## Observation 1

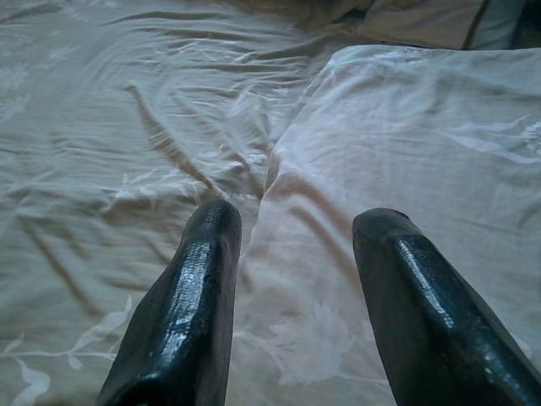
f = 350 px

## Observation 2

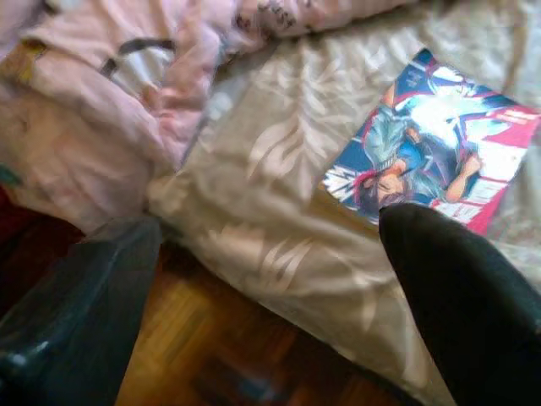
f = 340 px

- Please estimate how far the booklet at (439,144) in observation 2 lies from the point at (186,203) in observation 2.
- About 0.243 meters.
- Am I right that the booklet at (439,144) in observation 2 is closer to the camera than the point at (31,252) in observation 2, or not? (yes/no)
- Yes.
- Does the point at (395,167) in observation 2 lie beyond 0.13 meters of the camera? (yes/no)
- Yes.
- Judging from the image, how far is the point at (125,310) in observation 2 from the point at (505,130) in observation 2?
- About 0.353 meters.
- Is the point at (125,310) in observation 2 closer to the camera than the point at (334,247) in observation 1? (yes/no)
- Yes.
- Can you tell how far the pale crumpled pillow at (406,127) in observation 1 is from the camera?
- About 0.372 meters.
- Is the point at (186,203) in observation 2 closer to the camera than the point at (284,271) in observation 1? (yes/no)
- No.
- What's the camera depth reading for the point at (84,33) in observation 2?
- About 0.287 meters.
